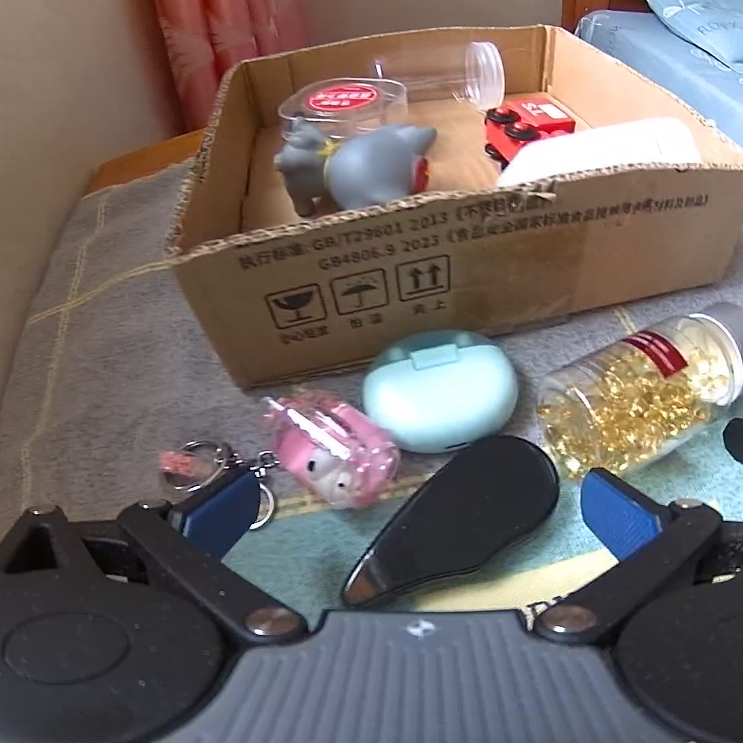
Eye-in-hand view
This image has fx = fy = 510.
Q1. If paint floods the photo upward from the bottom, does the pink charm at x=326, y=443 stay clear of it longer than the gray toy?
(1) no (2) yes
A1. 1

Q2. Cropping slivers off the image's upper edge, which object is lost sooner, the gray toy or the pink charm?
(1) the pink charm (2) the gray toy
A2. 2

